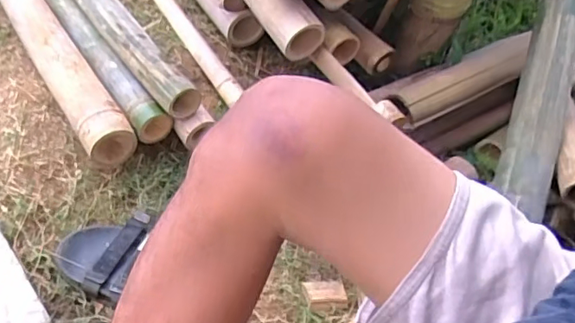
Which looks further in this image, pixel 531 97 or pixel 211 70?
pixel 211 70

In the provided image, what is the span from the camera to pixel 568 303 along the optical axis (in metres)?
0.386

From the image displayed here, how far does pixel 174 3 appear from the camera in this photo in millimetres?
1102

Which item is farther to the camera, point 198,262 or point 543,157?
point 543,157

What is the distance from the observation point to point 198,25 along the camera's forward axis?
1.085 meters

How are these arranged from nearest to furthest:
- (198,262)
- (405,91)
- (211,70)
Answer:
(198,262), (405,91), (211,70)

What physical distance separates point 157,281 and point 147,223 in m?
0.386

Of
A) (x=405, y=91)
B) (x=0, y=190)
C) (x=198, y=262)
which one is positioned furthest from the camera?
(x=405, y=91)

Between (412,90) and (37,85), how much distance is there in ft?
2.093

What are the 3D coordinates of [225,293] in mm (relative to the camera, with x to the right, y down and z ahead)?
(-48, 99, 412)

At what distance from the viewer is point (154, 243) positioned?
16.46 inches

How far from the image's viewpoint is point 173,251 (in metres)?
0.408

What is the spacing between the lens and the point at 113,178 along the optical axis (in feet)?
2.701

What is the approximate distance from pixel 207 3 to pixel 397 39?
382 mm

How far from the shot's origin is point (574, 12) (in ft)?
2.904

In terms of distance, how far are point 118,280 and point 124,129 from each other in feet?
0.702

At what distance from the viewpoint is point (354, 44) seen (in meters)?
0.849

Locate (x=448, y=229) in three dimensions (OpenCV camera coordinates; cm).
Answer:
(11.5, 4.8, 41.0)

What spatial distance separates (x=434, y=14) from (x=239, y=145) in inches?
27.15

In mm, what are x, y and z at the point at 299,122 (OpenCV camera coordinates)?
(8, -28, 381)

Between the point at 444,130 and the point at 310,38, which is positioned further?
the point at 444,130

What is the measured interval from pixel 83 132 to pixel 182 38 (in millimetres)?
362

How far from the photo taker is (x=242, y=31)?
100.3 cm
